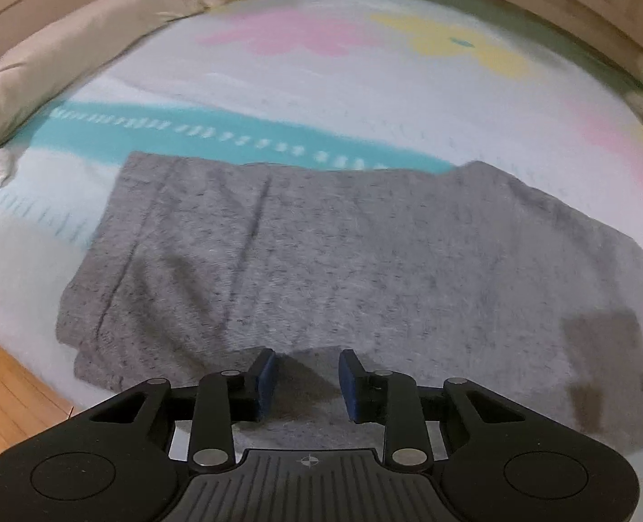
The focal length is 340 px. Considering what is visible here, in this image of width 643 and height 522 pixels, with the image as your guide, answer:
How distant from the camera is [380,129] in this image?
310 millimetres

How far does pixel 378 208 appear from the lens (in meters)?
0.221

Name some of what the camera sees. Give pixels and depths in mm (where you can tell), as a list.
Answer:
- beige pillow [41,82]
- bed sheet [357,82]: 362 mm

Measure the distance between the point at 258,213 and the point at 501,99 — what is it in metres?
0.396

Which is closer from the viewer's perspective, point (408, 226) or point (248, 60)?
point (408, 226)

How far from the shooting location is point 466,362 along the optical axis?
0.173 metres

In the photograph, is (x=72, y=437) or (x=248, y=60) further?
(x=248, y=60)

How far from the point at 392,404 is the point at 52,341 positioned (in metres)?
0.237

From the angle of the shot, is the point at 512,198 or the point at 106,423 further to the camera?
the point at 512,198

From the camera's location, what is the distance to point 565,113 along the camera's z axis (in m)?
0.405

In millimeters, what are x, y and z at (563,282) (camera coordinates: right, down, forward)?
(181, 12, 203)

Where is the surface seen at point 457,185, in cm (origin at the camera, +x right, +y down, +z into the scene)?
(10.5, -6.0, 24.1)

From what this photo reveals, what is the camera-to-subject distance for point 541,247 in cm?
21.5

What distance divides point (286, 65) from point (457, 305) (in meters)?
0.361

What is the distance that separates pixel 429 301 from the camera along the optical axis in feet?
0.622

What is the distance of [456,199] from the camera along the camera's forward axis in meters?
0.233

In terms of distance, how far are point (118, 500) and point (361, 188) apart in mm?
220

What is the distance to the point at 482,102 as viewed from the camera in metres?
0.370
